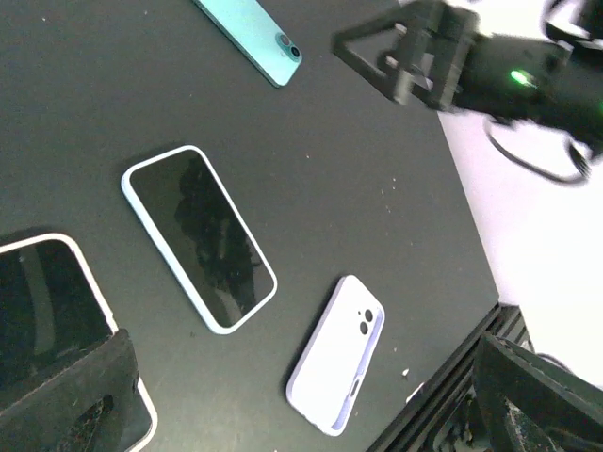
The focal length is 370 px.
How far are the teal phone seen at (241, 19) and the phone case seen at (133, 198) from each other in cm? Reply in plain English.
Around 24.4 cm, point to point.

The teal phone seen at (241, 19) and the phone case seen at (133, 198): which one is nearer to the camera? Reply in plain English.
The phone case, it seems.

